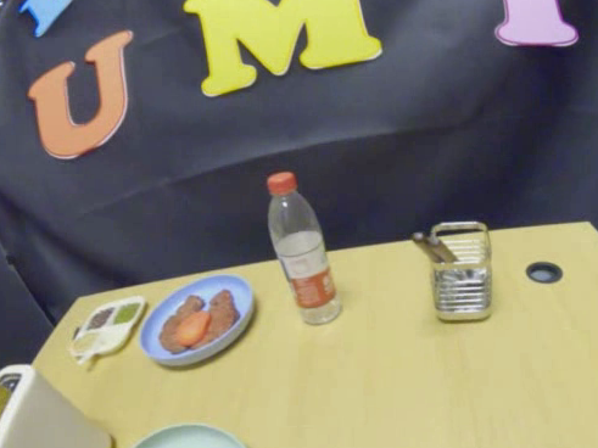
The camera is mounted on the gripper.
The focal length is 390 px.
[request] Depth estimate for the small divided dish located at (110, 325), please. A rough figure will do. Reply in plain English.
[reply] The small divided dish located at (110, 325) is at a depth of 67 cm.
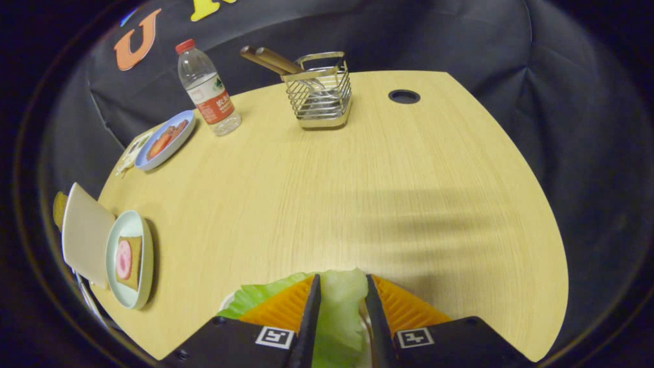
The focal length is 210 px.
[request] Depth estimate for point (206, 60), please. A rough figure will do. Reply in plain English.
[reply] Point (206, 60) is at a depth of 23 cm.
